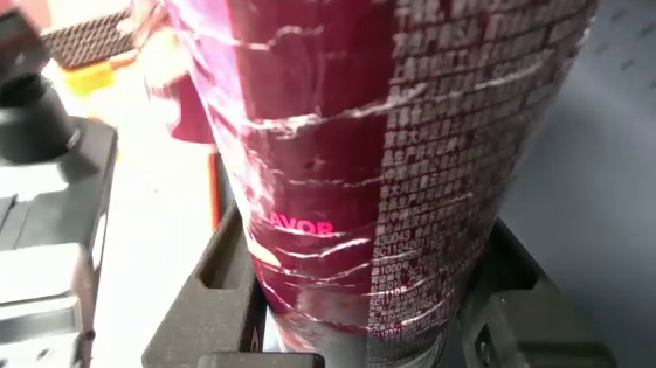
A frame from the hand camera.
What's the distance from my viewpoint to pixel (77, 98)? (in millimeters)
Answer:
574
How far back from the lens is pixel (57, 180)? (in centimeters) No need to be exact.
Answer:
39
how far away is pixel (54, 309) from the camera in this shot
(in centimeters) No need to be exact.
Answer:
29
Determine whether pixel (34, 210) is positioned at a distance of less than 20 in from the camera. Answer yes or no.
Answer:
yes
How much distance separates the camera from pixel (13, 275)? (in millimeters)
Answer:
308
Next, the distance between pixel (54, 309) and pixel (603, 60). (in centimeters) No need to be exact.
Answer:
47
